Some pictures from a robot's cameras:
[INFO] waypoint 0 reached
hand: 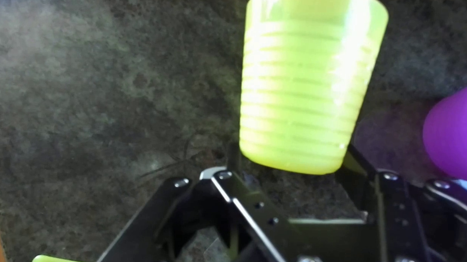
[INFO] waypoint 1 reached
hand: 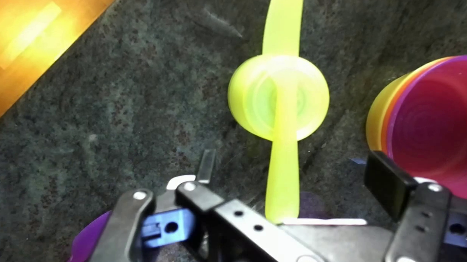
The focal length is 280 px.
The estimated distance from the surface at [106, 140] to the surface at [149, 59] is 8.6 cm.
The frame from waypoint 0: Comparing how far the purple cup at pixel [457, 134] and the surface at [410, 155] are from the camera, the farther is the surface at [410, 155].
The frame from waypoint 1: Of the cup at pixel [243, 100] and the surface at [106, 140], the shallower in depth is the cup at pixel [243, 100].
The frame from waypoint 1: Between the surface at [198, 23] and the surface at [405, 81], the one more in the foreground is the surface at [405, 81].
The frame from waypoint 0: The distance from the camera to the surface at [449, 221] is 11.0 cm.
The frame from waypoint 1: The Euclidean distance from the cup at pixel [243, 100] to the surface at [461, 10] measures 23.0 cm.
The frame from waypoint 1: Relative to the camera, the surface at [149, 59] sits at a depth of 25.1 cm.
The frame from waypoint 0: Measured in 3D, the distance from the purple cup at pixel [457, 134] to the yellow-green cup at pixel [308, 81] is 9.3 cm.
